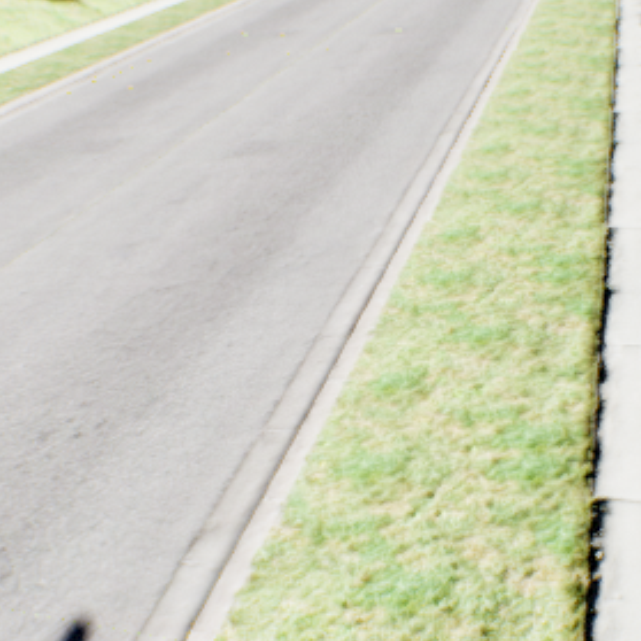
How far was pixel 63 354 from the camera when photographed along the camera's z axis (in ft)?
22.9

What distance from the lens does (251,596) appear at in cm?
416

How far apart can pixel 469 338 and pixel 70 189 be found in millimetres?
6877

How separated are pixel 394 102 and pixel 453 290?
682 cm

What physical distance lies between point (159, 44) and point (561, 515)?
57.9 feet

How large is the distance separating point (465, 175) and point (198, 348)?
14.2ft

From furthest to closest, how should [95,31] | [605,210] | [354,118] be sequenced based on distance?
[95,31]
[354,118]
[605,210]

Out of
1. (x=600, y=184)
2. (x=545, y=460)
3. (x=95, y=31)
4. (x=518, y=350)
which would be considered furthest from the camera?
(x=95, y=31)

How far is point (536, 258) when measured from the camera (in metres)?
7.13

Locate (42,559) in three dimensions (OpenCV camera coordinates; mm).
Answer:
(-1731, 1543, 4836)

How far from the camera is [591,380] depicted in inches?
211

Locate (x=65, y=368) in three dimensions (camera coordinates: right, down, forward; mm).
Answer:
(-2178, 458, 6775)

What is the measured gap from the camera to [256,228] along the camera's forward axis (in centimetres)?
888

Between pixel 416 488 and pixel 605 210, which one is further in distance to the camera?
pixel 605 210

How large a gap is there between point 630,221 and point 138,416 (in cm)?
530

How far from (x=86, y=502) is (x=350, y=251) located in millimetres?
3976

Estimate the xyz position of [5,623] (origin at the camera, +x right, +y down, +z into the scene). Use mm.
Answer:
(-1804, 1792, 4438)

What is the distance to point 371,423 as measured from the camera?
5320 mm

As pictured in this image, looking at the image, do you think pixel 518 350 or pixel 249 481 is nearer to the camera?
pixel 249 481

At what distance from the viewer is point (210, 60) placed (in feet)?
55.7

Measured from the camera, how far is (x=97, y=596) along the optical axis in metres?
4.50

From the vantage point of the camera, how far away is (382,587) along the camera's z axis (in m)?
4.06

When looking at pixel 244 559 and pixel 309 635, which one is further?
pixel 244 559
